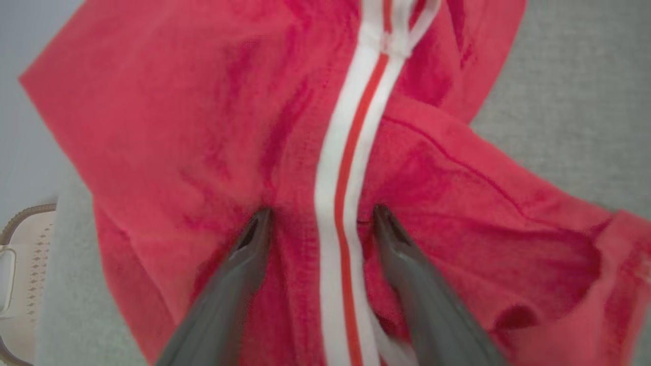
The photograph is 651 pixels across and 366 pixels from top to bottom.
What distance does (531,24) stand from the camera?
0.440 feet

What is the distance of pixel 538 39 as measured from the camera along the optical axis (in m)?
0.132

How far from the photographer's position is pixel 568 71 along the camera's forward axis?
0.125 meters

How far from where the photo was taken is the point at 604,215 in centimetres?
7.2

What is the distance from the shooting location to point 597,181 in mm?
108

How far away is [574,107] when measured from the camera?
4.74 inches

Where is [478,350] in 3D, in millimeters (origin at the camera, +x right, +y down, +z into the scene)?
(34, 38, 53)

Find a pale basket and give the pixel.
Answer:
(21, 265)

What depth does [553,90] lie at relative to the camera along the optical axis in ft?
0.403

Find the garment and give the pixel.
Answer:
(203, 127)

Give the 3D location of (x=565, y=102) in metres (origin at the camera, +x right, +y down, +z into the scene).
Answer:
(0.121, -0.037, 0.121)

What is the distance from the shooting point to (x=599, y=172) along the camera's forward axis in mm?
109
